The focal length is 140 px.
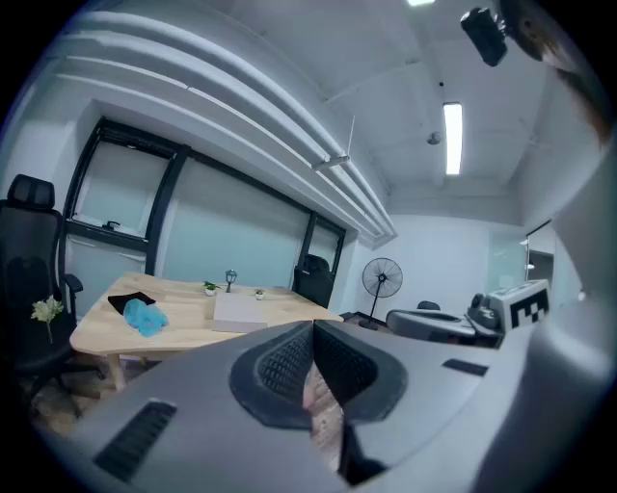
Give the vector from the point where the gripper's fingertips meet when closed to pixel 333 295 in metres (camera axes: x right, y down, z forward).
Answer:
(0.406, 0.813, 2.350)

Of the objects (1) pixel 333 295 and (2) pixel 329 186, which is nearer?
(2) pixel 329 186

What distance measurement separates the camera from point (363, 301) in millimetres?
2907

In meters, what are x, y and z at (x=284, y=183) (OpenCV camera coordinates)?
(-0.244, -0.623, 1.369)

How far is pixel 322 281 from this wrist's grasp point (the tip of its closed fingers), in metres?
1.079

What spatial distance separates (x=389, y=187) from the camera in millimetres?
3112

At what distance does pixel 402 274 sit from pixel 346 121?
2.852 metres

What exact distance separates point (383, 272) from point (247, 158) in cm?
276.3

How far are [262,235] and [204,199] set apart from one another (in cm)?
71.2

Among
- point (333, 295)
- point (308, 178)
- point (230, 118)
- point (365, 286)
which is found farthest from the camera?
point (365, 286)

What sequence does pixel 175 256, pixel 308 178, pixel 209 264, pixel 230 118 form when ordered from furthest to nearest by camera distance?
pixel 308 178
pixel 209 264
pixel 175 256
pixel 230 118

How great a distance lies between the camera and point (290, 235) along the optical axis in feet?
6.217

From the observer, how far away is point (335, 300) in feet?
7.880

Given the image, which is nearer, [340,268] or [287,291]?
[287,291]

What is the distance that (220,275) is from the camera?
1.325 metres

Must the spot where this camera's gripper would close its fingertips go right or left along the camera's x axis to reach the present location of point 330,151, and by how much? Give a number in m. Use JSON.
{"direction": "right", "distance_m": 0.159}

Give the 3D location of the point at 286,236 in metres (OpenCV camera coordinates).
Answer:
(-0.292, -0.123, 1.857)

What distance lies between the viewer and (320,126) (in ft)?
2.838

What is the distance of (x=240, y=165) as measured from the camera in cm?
114.3

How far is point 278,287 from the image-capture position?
1432mm

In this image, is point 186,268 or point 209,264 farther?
point 209,264

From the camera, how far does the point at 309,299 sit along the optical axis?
1.289 meters

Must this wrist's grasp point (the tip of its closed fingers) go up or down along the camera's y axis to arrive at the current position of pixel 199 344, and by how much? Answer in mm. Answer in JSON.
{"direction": "down", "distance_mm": 289}

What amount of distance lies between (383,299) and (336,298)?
108.6cm

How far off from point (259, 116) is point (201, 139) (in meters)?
0.471

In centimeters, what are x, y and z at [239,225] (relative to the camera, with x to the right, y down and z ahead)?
(-72.6, -21.0, 142.0)

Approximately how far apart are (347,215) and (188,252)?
2083 millimetres
